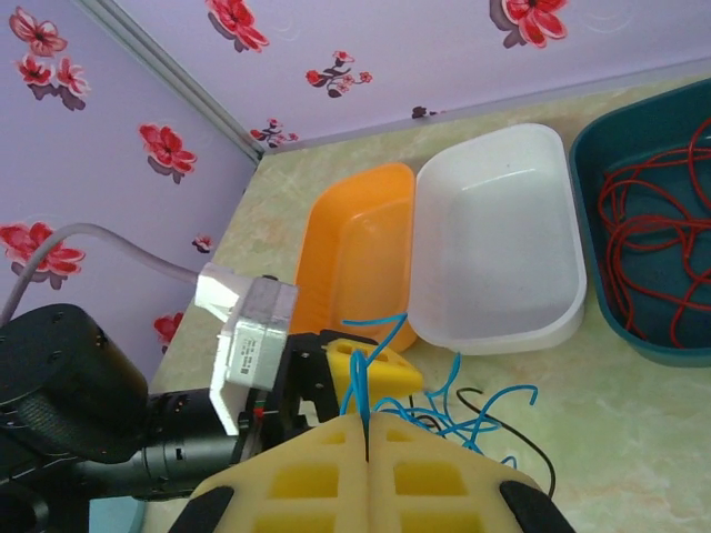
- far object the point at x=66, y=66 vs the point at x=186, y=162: point at x=186, y=162
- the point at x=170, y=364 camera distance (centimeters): 71
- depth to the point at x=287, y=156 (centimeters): 83
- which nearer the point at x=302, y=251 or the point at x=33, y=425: point at x=33, y=425
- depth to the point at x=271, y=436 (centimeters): 23
